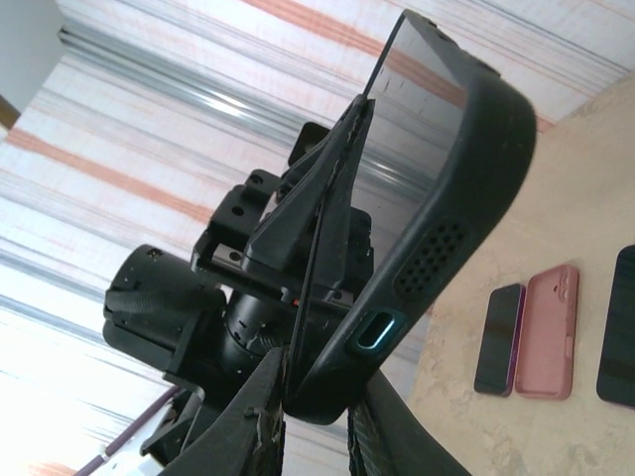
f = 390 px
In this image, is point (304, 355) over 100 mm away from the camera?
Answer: No
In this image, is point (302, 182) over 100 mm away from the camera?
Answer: Yes
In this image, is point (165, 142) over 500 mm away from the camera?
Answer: Yes
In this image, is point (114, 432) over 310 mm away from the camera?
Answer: Yes
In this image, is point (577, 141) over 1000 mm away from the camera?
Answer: No
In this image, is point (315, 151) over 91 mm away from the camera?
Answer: Yes
